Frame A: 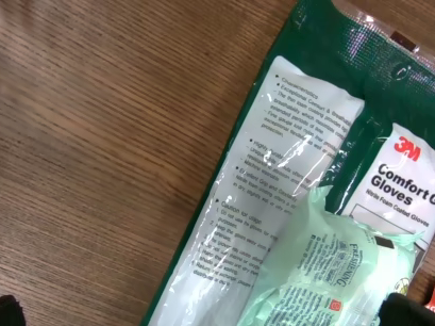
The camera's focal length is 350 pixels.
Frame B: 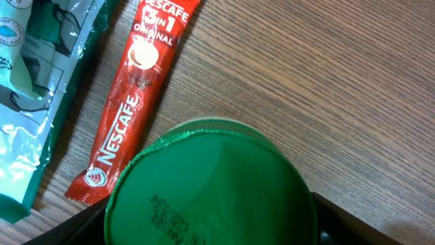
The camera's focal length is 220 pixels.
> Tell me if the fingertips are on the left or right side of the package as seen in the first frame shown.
left
